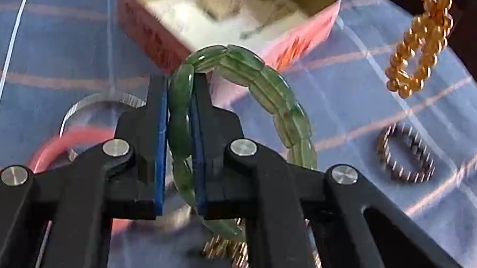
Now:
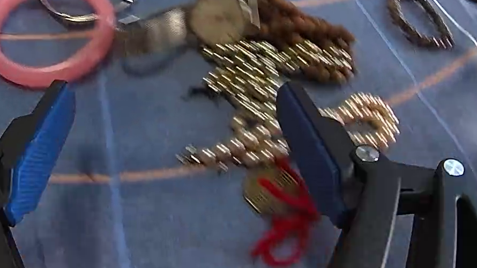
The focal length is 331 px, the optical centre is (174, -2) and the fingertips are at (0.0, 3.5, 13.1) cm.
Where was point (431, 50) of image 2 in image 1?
[411, 184]
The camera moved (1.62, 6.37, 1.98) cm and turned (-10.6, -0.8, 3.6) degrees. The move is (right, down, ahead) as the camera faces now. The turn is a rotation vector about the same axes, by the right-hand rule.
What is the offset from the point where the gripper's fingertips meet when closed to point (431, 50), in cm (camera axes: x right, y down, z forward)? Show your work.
Same point in image 1: (411, 184)
Lens distortion: too large to triangulate
Depth ≈ 18.1 cm
Right of the camera ≈ 18.3 cm
Down from the camera ≈ 3.7 cm
Offset = (right, down, depth) - fingertips = (18.3, 3.7, 18.1) - (0.0, 3.5, 13.1) = (18.3, 0.2, 5.0) cm
Would closing now pinch that exact spot? no
